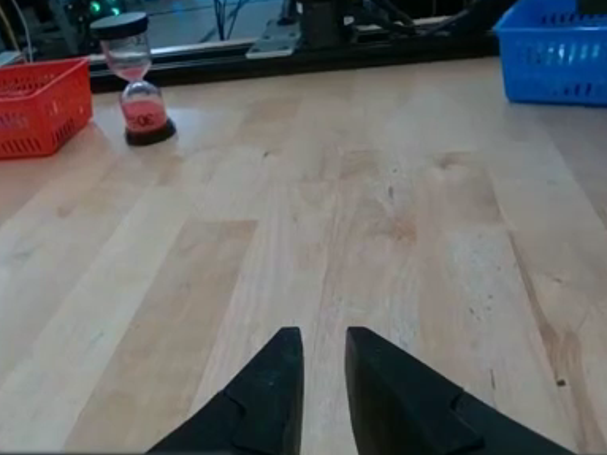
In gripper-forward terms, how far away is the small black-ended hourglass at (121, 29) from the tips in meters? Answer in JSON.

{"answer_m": 0.334}

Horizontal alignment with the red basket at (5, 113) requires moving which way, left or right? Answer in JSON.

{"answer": "left"}

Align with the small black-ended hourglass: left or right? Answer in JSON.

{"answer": "left"}

